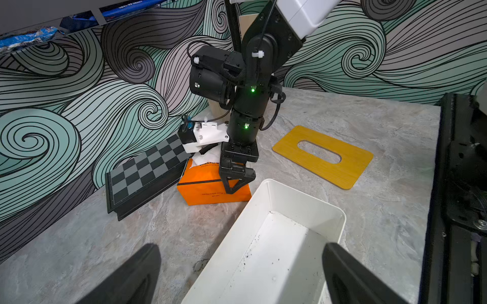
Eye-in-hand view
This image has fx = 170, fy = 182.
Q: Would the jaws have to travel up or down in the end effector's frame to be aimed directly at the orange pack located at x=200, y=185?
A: down
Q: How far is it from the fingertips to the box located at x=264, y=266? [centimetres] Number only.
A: 23.8
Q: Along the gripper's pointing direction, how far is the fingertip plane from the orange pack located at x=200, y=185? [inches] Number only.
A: 8.9
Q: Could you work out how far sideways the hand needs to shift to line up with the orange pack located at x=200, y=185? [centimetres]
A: left: 8.3
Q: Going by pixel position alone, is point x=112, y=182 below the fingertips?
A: no
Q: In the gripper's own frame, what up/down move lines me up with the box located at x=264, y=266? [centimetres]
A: down: 20.3
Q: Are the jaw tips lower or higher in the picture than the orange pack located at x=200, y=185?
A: lower
